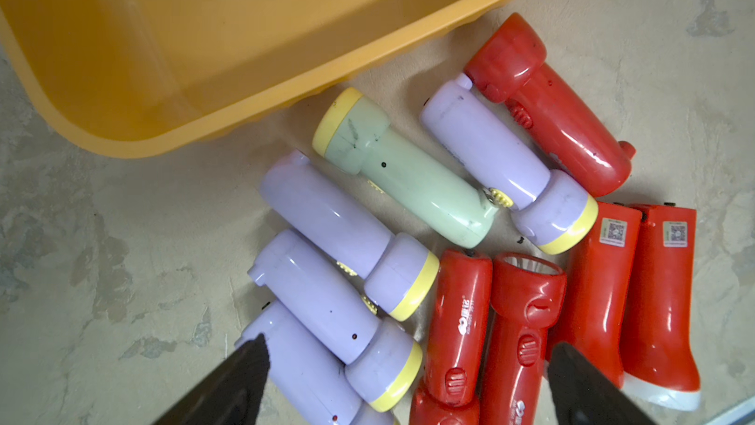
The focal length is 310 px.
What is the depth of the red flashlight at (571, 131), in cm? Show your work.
Real size ~ 11.8 cm
Edge pixels: (488, 40), (620, 185)
Apparent size = sqrt((620 - 488)**2 + (185 - 40)**2) = 196 px
Depth = focal length * real size / apparent size = 310 * 11.8 / 196 = 18.7 cm
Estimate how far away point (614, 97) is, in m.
0.224
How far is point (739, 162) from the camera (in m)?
0.227
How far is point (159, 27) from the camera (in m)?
0.212
